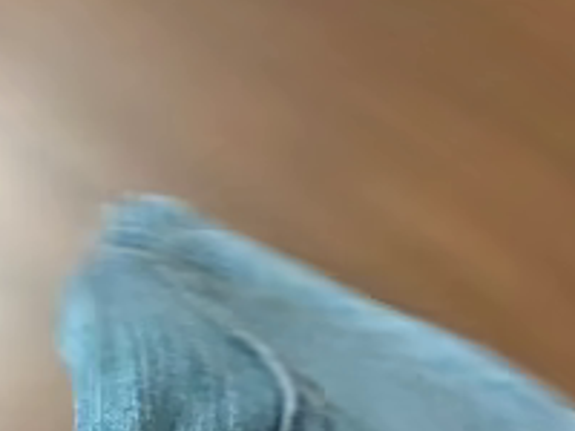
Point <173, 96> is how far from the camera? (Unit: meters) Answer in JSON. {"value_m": 0.411}
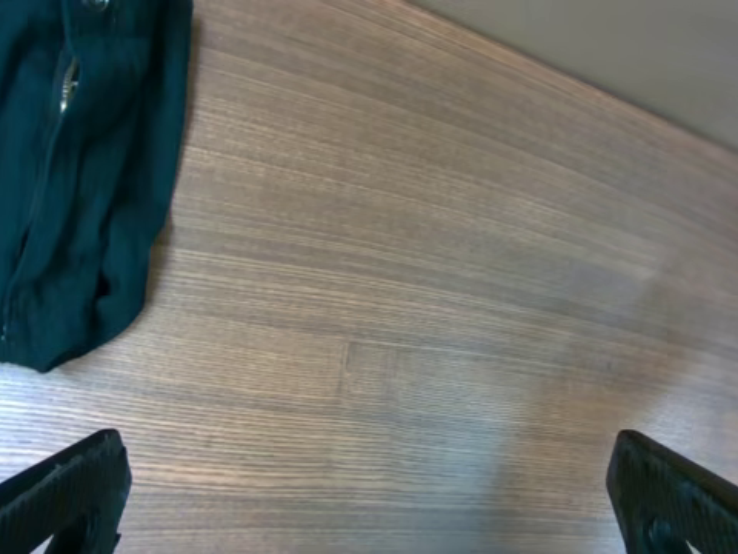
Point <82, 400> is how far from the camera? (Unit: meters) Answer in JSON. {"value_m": 0.271}
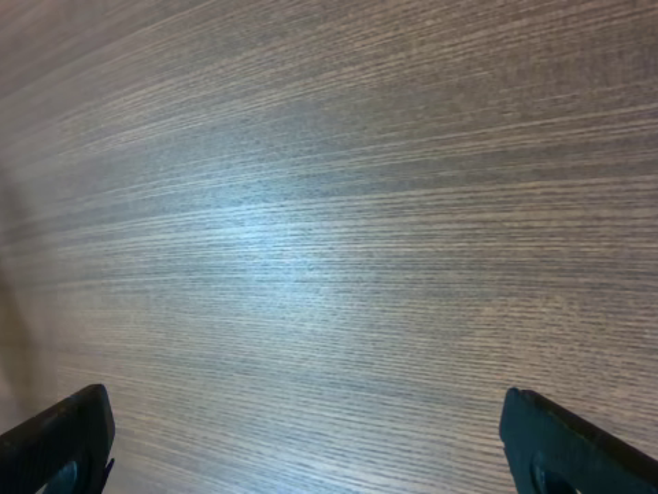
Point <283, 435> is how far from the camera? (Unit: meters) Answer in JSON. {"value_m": 0.247}
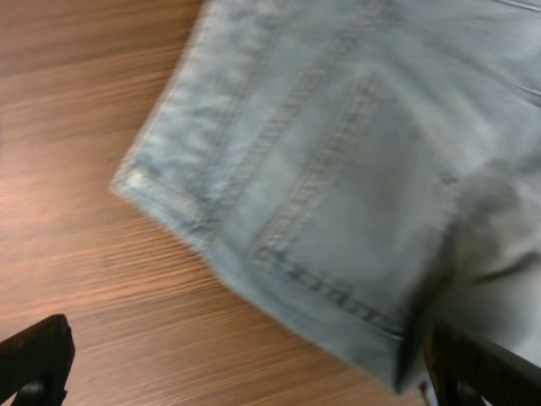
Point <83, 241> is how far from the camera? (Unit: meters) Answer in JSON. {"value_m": 0.206}
